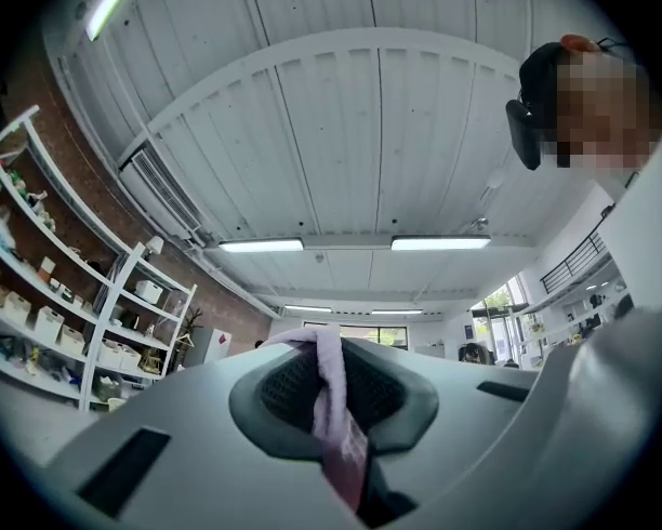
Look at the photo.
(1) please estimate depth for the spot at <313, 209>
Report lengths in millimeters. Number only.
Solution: 2170
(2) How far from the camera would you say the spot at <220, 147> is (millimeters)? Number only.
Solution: 1412
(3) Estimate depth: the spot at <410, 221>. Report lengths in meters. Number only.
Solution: 2.173
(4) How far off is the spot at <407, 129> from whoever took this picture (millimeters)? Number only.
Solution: 1181
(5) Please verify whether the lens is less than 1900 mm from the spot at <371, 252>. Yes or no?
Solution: no
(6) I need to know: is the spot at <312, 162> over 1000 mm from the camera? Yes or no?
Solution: yes
